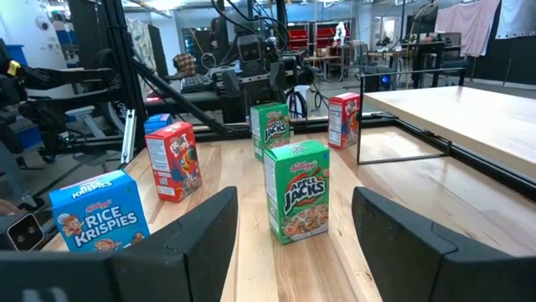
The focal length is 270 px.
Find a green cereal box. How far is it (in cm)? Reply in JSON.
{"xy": [296, 162], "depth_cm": 31.7}
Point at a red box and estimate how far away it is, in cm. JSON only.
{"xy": [170, 142], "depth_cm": 43.5}
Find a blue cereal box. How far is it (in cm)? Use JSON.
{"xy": [97, 210], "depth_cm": 26.5}
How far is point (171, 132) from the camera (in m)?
0.443
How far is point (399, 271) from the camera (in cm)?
7.4
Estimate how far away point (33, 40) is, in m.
2.527
